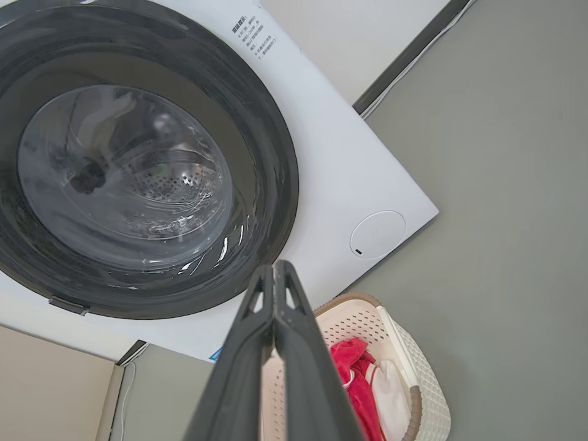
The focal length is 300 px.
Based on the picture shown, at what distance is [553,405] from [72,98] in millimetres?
696

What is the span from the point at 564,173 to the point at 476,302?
0.237 m

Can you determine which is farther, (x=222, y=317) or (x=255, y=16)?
(x=222, y=317)

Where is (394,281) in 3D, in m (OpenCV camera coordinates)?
(0.194, 0.119, 0.607)

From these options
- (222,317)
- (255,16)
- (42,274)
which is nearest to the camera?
(255,16)

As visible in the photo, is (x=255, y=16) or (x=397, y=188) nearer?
(x=255, y=16)

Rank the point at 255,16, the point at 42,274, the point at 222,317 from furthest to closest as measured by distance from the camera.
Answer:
the point at 222,317
the point at 42,274
the point at 255,16

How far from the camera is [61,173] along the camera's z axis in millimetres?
427

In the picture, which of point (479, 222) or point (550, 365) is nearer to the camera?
point (550, 365)

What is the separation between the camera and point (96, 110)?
1.264 ft

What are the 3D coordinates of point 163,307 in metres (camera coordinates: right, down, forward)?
(-0.241, 0.163, 0.545)

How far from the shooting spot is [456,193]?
595 millimetres

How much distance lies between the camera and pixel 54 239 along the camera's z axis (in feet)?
1.500

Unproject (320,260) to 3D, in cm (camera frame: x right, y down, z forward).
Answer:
(5.0, 7.6, 58.1)

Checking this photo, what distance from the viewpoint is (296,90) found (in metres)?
0.391

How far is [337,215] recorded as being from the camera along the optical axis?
0.527 metres

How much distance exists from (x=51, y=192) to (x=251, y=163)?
311 mm

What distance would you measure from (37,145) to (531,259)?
2.366ft

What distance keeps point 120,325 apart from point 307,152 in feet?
1.636

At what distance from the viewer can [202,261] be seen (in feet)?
1.762

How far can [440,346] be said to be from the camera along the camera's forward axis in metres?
0.488

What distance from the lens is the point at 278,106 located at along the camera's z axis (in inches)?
15.51

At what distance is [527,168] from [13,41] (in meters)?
0.729
